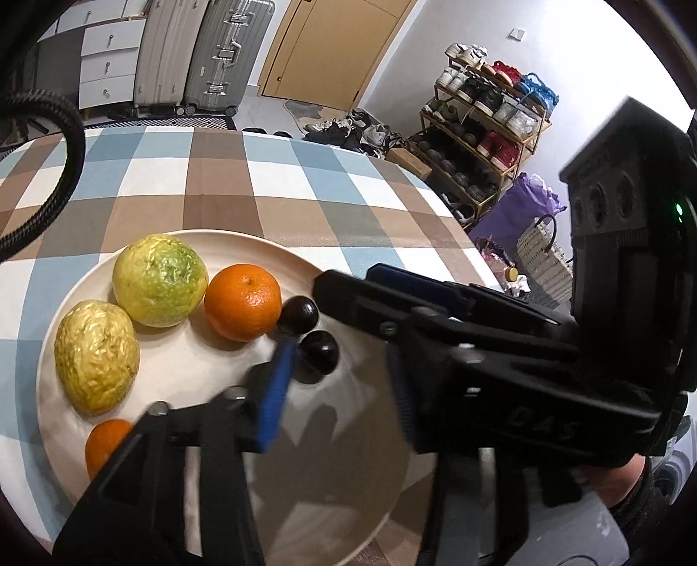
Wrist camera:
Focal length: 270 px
**Question:** Camera-to-spot at pixel column 246, row 123 range (inches)? Reply in plain English.
**Answer:** I'd say 59.4 inches.

**Question:** Would you say the spot at pixel column 270, row 93 or the spot at pixel column 138, row 121 is farther from the camera? Reply in plain English.
**Answer:** The spot at pixel column 270, row 93, I'd say.

**Question:** Could you work out the distance between the spot at pixel column 363, row 376 and the spot at pixel column 246, row 123 (inches)? Reply in plain English.
**Answer:** Best guess: 72.2 inches.

**Question:** How far off is the spot at pixel column 312, row 82 from the spot at pixel column 270, row 93 (inches)? Reply in plain English.
**Answer:** 16.5 inches

**Question:** The spot at pixel column 138, row 121 and the spot at pixel column 126, row 151: distance (inches)? Reply in plain English.
**Answer:** Estimated: 56.8 inches.

**Question:** From the camera's point of view, is the spot at pixel column 363, row 376 more than 5 inches away?
**Answer:** yes

**Question:** Work out how far the spot at pixel column 542, row 272 is from the camera's viewpoint. Report lengths in inches. Reply in plain English.
**Answer:** Close to 34.7 inches.

**Question:** Judge whether the spot at pixel column 312, row 82 lies more than 210 inches away from the camera.
**Answer:** no

